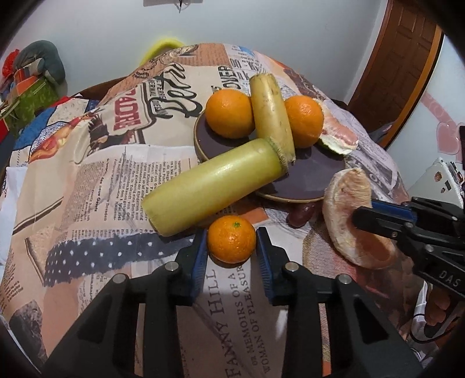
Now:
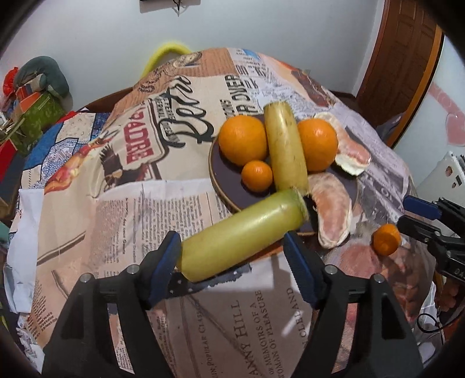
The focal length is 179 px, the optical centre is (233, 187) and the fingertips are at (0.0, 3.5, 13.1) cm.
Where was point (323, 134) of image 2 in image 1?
[309, 108]
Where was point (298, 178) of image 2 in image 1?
[284, 143]
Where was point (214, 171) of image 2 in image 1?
[198, 137]
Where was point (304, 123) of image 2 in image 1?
[290, 100]
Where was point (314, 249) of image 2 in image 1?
[300, 220]
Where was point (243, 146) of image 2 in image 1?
[228, 114]
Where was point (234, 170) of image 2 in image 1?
[219, 142]
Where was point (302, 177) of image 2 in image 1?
[288, 141]
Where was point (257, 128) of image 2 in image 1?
[243, 99]
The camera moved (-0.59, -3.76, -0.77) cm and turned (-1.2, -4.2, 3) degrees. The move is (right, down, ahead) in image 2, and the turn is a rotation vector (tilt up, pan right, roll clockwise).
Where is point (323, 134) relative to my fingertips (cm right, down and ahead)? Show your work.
Same point in image 1: (309, 108)
Lens distortion: too large to triangulate
Depth ≈ 17.2 cm
Right of the camera ≈ 9.9 cm
Down from the camera ≈ -5.8 cm
From the fingertips = (right, down, depth) - fingertips = (9.9, -5.8, 17.2) - (0.0, 3.5, 13.1) = (9.9, -9.3, 4.1) cm
Between the fingers? no
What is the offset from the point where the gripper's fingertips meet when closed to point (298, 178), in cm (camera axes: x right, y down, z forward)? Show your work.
Same point in image 1: (284, 143)
Lens distortion: small
Corrected for the turn = (284, 143) rotated by (1.2, 4.2, -3) degrees = (296, 135)
Parallax in y = 135 - 178 = -43 px
Pixels from centre = 135 - 187 = -52 px
Depth = (focal length * move down - pixels from centre * move ahead) / parallax = (179 * (-3.76) - (-52) * (-0.77)) / (-43) = (-673.04 - 40.04) / (-43) = -713.08 / (-43) = 16.6 cm
Right of the camera ≈ 6.4 cm
Down from the camera ≈ -0.9 cm
From the fingertips = (right, down, depth) - fingertips = (6.4, -0.9, 16.6) - (0.0, 3.5, 13.1) = (6.4, -4.4, 3.5) cm
Between the fingers? no
